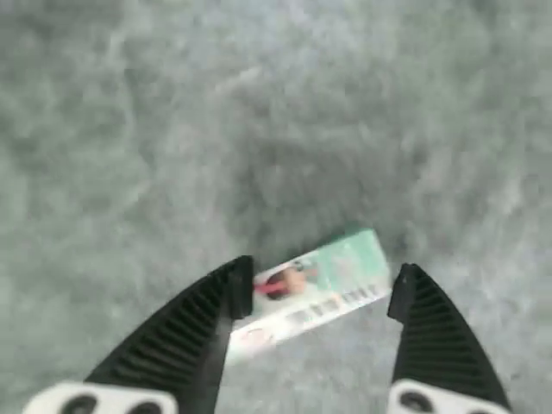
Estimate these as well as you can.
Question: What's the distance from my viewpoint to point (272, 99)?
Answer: around 0.102 m

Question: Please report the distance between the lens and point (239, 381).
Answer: around 0.141 m

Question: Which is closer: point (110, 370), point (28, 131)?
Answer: point (110, 370)

